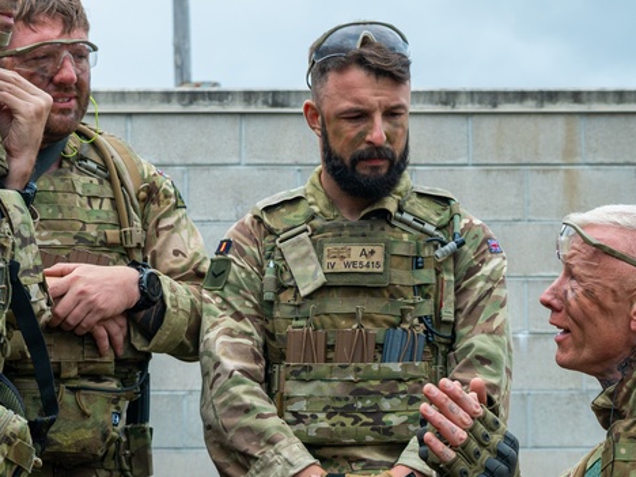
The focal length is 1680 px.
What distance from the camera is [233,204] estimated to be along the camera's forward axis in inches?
279

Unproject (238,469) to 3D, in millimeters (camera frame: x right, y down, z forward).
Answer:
(-243, 708, 5141)

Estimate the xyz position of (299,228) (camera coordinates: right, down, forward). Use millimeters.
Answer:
(-59, -30, 5373)

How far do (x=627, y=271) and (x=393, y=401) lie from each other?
1229 millimetres

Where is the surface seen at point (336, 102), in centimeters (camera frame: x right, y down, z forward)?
(6, -44, 549)

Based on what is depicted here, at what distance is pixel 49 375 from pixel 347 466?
51.1 inches

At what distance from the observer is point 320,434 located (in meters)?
5.18

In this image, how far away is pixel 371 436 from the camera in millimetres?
5160

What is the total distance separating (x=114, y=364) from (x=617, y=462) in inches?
68.5

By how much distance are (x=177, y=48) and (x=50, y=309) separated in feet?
33.6

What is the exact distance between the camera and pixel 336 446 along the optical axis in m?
5.20

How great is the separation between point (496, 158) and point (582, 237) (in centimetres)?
297

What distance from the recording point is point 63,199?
521cm

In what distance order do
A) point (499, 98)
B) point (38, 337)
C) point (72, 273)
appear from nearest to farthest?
point (38, 337)
point (72, 273)
point (499, 98)

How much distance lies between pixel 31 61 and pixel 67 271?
0.71 m

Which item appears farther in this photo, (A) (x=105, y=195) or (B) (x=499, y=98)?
(B) (x=499, y=98)

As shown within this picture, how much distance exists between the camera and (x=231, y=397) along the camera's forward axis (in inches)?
203

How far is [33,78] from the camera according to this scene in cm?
526

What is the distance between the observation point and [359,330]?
206 inches

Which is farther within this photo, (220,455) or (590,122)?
(590,122)

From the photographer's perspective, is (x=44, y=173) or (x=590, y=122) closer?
(x=44, y=173)

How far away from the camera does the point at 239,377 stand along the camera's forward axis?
204 inches

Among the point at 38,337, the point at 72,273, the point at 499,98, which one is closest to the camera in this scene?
the point at 38,337
